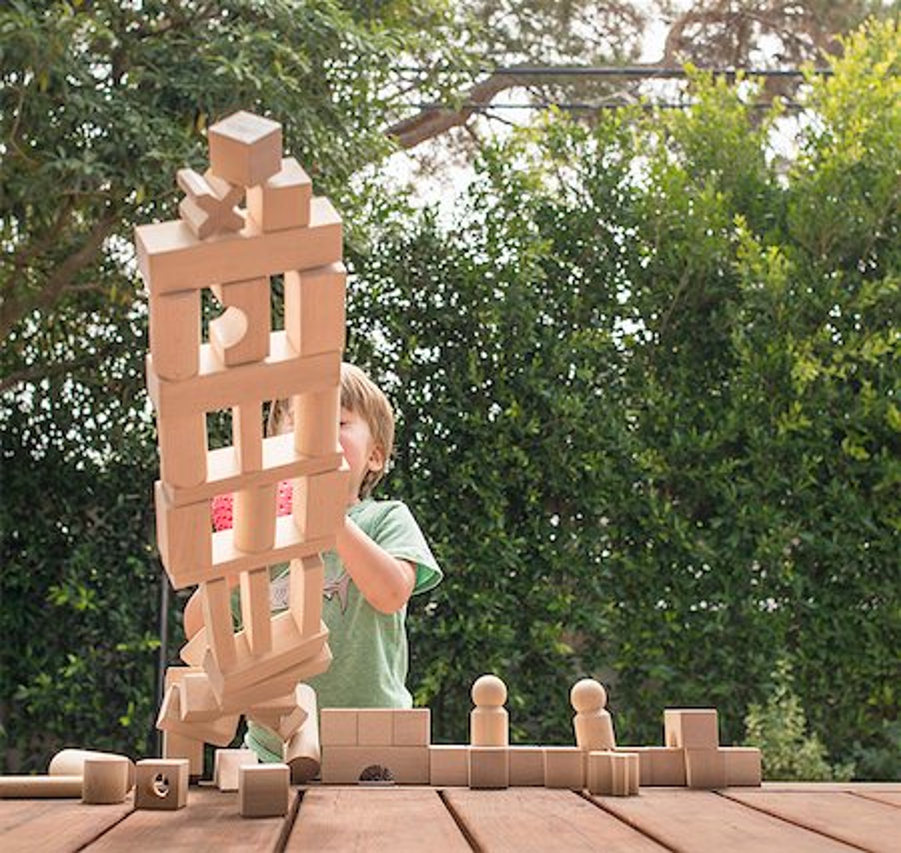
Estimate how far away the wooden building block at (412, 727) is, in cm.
168.5
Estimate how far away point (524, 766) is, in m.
1.657
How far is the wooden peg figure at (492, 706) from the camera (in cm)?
170.7
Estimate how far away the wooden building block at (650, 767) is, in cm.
170.3
